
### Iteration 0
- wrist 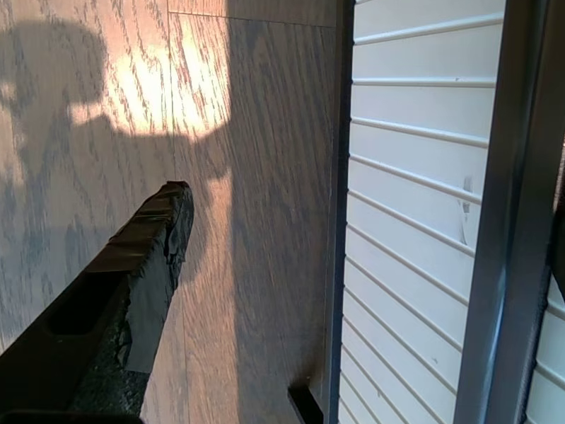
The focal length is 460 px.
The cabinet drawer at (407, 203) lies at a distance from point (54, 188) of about 26 cm.
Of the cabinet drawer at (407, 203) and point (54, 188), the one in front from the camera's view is the cabinet drawer at (407, 203).
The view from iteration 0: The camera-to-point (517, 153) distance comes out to 12 cm.

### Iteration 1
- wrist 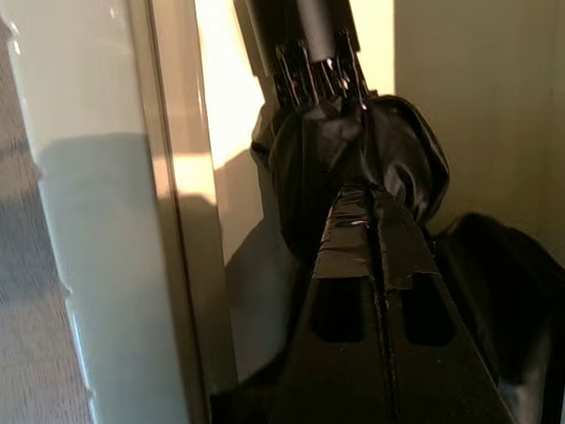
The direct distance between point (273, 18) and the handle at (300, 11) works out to 1 cm.
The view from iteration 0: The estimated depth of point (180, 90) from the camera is 35 cm.

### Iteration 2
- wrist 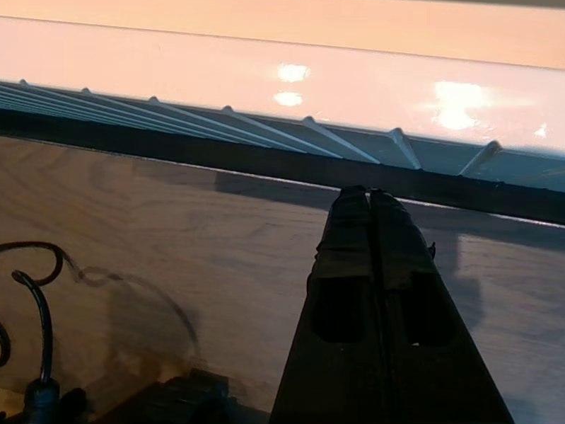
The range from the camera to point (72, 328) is 66 cm.
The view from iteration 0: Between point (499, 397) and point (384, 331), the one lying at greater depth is point (384, 331).
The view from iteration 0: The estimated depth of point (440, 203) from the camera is 19 cm.
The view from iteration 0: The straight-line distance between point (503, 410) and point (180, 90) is 29 cm.
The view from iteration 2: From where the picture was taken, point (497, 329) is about 48 cm away.
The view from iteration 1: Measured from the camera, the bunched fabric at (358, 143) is 16 cm away.
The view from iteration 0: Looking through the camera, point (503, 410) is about 14 cm away.
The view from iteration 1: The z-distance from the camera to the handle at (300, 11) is 17 cm.
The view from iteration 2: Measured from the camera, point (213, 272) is 59 cm away.
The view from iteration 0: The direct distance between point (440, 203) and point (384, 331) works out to 9 cm.
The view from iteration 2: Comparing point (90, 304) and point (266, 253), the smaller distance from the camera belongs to point (266, 253).
